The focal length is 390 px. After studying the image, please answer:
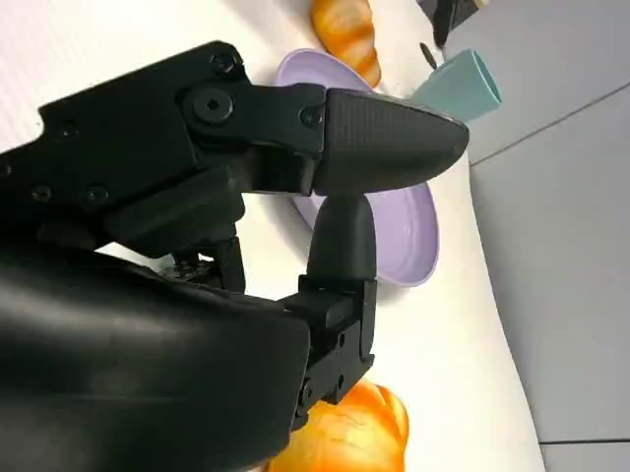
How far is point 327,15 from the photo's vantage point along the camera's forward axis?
1.211 ft

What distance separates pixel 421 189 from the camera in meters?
0.387
